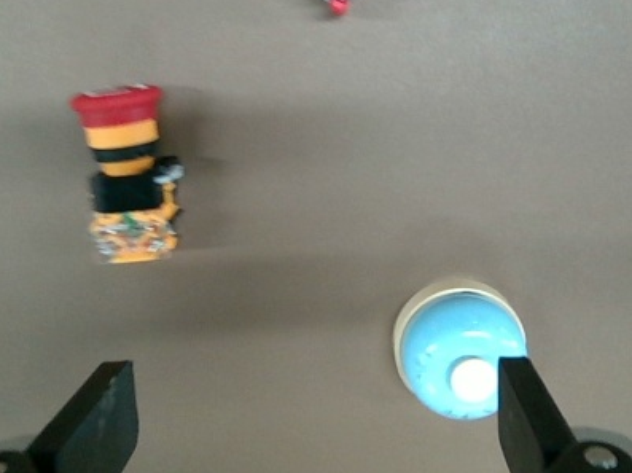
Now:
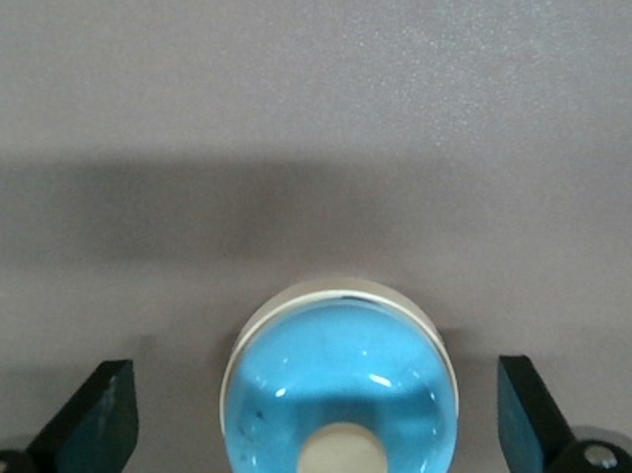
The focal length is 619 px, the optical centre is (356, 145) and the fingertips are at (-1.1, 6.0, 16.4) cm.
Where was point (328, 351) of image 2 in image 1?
[457, 321]
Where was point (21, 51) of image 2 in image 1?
[280, 158]
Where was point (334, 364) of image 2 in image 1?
[463, 328]
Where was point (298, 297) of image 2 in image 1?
[439, 291]
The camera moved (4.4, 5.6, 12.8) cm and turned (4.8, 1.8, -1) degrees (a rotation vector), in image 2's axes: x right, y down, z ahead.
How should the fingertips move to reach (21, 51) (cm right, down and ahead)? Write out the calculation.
Match in image 1: (280, 158)
Lens distortion: small
With the camera's turn undone = (280, 158) rotated by (-4.8, -1.8, 1) degrees = (259, 209)
Disparity in x = 259 − 21 = 238 px
Pixels from centre = 259 − 356 = -97 px
Depth = (focal length × move right − pixels from centre × move ahead) ÷ disparity = (619 × 4.4 − (-97) × 12.8) ÷ 238 = (2723.6 − (-1241.6)) ÷ 238 = 3965.2 ÷ 238 = 16.7 cm
Right of the camera = (x − centre x) × depth ÷ focal length = (21 − 356) × 16.7 ÷ 619 = -9.0 cm
Down from the camera = (y − centre y) × depth ÷ focal length = (51 − 145) × 16.7 ÷ 619 = -2.5 cm
From the fingertips = (right, down, depth) − fingertips = (-9.0, -2.5, 16.7) − (-1.1, 6.0, 16.4) = (-7.9, -8.5, 0.3) cm
Is that point where the fingertips would close? no
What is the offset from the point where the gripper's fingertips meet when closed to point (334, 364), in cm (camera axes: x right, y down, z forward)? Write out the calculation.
Match in image 1: (463, 328)
Lens distortion: small
With the camera's turn undone = (463, 328) rotated by (-4.8, -1.8, 1) degrees = (442, 387)
Disparity in x = 442 − 334 = 108 px
Pixels from centre = 442 − 356 = 86 px
Depth = (focal length × move right − pixels from centre × move ahead) ÷ disparity = (619 × 4.4 − 86 × 12.8) ÷ 108 = (2723.6 − 1100.8) ÷ 108 = 1622.8 ÷ 108 = 15.0 cm
Right of the camera = (x − centre x) × depth ÷ focal length = (334 − 356) × 15.0 ÷ 619 = -0.5 cm
Down from the camera = (y − centre y) × depth ÷ focal length = (364 − 145) × 15.0 ÷ 619 = 5.3 cm
From the fingertips = (right, down, depth) − fingertips = (-0.5, 5.3, 15.0) − (-1.1, 6.0, 16.4) = (0.6, -0.7, -1.4) cm
Is that point where the fingertips would close? yes
